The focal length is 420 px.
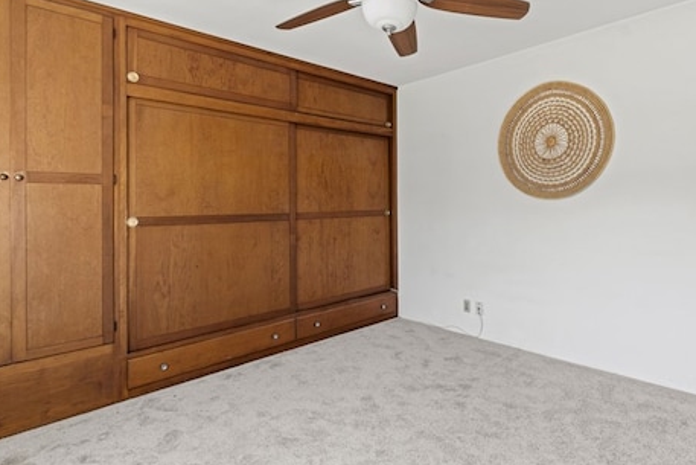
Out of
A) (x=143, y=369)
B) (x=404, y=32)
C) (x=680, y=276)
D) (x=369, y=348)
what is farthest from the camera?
(x=369, y=348)

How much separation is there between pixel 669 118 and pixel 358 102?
7.87ft

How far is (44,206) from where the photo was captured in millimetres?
2383

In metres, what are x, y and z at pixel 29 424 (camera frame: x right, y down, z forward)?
(-1.59, 0.97, 2.37)

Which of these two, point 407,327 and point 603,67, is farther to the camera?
point 407,327

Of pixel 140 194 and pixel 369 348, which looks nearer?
pixel 140 194

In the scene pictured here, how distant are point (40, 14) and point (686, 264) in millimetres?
3814

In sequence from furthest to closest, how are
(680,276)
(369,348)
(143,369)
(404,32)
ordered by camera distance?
(369,348), (143,369), (680,276), (404,32)

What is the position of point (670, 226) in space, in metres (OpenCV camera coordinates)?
(1.95, -0.04, 2.31)

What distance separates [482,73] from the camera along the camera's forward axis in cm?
326

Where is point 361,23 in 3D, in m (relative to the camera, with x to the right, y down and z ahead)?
(0.10, -1.30, 2.53)

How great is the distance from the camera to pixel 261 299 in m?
3.21

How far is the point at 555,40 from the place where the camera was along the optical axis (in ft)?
9.01

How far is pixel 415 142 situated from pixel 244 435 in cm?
275

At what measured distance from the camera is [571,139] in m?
2.70

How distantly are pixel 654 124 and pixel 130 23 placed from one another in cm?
322

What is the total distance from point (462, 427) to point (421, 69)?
107 inches

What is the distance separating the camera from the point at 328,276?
3.62 m

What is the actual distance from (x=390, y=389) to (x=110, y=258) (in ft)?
5.95

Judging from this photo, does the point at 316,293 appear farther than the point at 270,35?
Yes

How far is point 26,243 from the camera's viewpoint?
2343 mm

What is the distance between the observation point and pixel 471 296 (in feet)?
11.4

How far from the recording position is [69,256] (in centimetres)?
247
